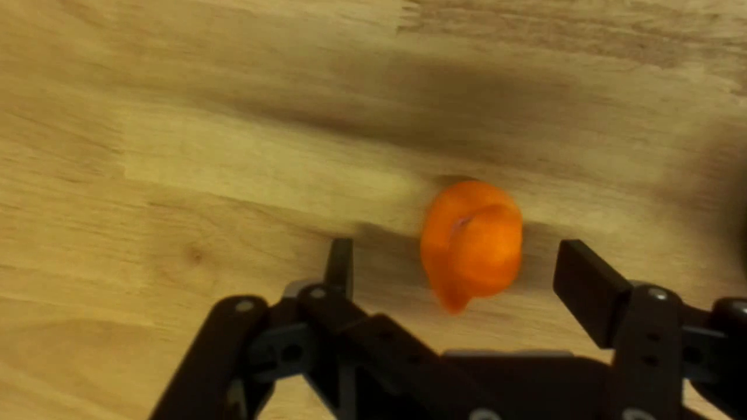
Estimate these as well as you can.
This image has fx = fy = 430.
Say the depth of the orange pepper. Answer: 14.9 cm
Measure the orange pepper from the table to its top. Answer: 3.4 cm
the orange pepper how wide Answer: 4.1 cm
